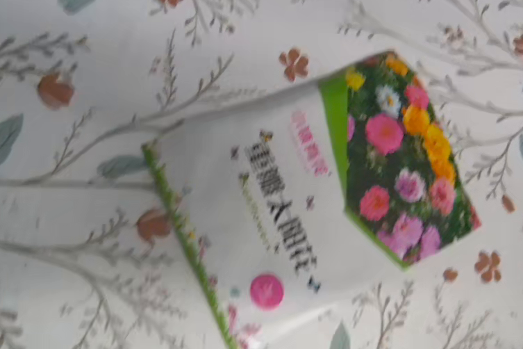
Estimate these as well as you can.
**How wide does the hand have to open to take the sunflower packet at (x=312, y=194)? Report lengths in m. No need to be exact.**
~0.10 m

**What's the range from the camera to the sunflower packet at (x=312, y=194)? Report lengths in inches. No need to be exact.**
~9 in

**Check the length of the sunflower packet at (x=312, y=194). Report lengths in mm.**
~148 mm

